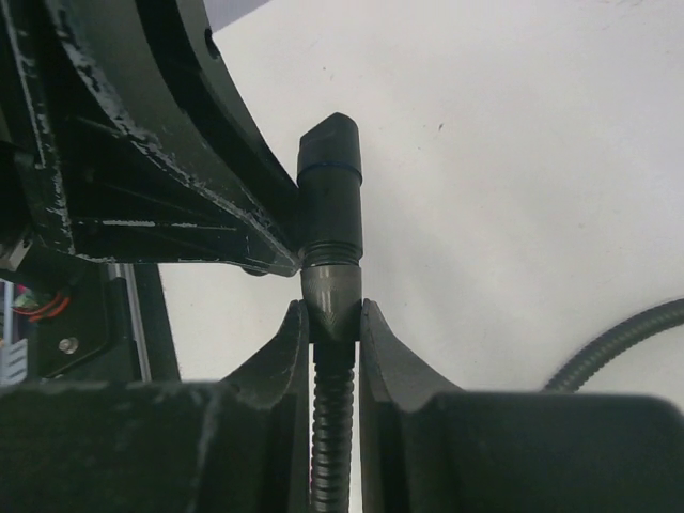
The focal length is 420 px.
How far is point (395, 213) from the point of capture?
32.1 cm

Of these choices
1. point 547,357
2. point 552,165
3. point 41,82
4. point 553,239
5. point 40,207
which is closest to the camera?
point 41,82

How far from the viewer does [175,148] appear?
108 millimetres

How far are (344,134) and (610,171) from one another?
225 millimetres

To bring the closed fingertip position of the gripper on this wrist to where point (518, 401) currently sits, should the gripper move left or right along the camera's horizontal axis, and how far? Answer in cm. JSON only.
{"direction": "right", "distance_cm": 1.6}

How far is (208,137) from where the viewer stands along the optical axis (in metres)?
0.130

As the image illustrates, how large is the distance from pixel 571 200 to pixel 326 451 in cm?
24.7

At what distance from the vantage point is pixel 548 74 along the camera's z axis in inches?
13.25

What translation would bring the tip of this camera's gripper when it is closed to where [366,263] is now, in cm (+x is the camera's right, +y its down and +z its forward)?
(1.8, -1.7, 16.0)

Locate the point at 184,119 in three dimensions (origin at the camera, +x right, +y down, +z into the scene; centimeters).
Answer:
(-4.2, -3.8, 11.1)

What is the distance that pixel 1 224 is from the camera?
0.120 meters

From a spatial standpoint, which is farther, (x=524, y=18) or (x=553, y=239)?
(x=524, y=18)

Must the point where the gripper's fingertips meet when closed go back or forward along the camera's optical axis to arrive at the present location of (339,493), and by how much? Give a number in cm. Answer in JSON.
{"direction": "back", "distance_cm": 2.0}

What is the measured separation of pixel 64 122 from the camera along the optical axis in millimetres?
95

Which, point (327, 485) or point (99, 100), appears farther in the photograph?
point (327, 485)

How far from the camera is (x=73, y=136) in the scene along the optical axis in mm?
101

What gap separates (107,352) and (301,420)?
322 mm

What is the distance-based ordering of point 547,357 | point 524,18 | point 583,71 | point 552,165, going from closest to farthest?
1. point 547,357
2. point 552,165
3. point 583,71
4. point 524,18

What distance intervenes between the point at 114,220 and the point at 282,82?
0.338m

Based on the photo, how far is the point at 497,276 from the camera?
0.913 ft

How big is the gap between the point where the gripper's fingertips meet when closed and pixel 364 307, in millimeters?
17

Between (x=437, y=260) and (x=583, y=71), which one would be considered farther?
(x=583, y=71)

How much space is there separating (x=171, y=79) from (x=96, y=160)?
31 mm

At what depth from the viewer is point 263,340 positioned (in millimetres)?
308

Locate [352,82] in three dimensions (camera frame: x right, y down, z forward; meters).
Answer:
(0.009, -0.171, 0.396)

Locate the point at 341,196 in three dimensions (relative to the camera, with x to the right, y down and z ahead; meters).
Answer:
(-0.001, -0.024, 0.150)

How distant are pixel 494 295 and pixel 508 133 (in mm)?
135
